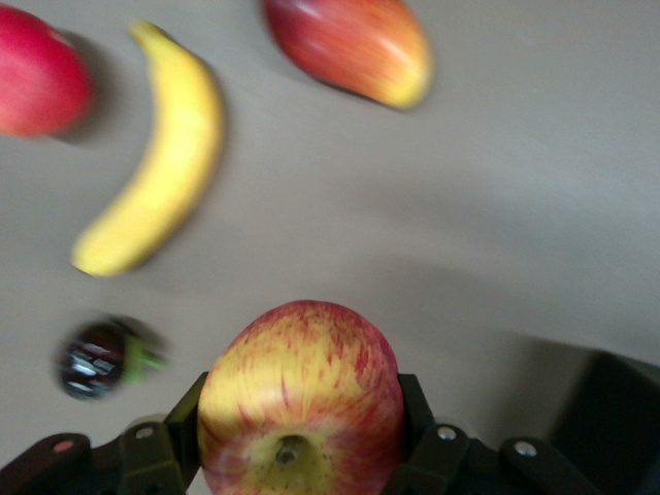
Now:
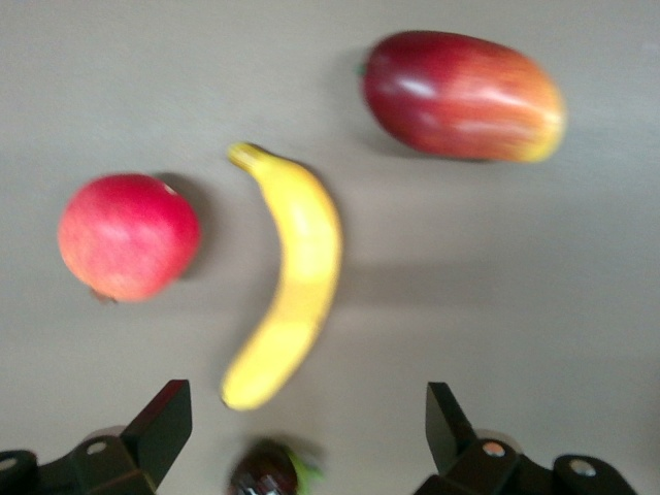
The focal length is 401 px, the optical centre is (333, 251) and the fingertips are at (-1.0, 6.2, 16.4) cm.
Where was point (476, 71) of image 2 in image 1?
out of view
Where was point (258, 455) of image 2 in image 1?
[97, 327]
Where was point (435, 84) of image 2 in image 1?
out of view
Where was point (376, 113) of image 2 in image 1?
[271, 25]
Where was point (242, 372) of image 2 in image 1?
[100, 239]
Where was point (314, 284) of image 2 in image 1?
[181, 168]
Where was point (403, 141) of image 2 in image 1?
[288, 57]
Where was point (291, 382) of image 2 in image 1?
[148, 264]
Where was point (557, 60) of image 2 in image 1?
[443, 26]
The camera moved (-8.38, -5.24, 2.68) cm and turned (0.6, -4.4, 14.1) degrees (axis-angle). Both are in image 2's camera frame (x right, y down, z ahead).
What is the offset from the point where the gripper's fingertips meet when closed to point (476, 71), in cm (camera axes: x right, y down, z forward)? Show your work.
Match in image 1: out of view, so can't triangulate
Depth by eye ≈ 20.8 cm
Right of the camera = (x − centre x) × depth / focal length = (476 − 333) × 20.8 / 401 = 7.4 cm
Down from the camera = (y − centre y) × depth / focal length = (71 − 251) × 20.8 / 401 = -9.3 cm
Offset = (right, down, depth) − fingertips = (7.4, -9.3, 20.8) − (-1.0, 6.2, 16.4) = (8.4, -15.5, 4.4) cm
Between the fingers? no
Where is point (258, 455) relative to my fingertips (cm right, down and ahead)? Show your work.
Match in image 1: (97, 327)
Lens distortion: small
With the camera's turn undone = (97, 327) rotated by (-0.6, 4.4, -14.1) degrees = (161, 378)
Shift in x = 161 − 258 = -97 px
Pixels from centre = 161 − 333 = -172 px
Depth = (focal length × move right − pixels from centre × move ahead) / shift = (401 × (-8.38) − (-172) × 2.68) / (-97) = (-3360.38 − (-460.96)) / (-97) = -2899.42 / (-97) = 29.9 cm
Right of the camera = (x − centre x) × depth / focal length = (258 − 333) × 29.9 / 401 = -5.6 cm
Down from the camera = (y − centre y) × depth / focal length = (455 − 251) × 29.9 / 401 = 15.2 cm
Offset = (right, down, depth) − fingertips = (-5.6, 15.2, 29.9) − (-1.0, 6.2, 16.4) = (-4.6, 9.0, 13.5) cm
Between the fingers? no
